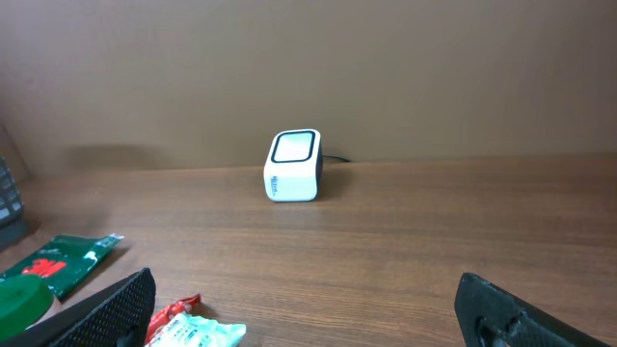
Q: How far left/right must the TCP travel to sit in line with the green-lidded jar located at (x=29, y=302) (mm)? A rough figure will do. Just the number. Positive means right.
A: -249
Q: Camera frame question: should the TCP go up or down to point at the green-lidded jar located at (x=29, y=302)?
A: down
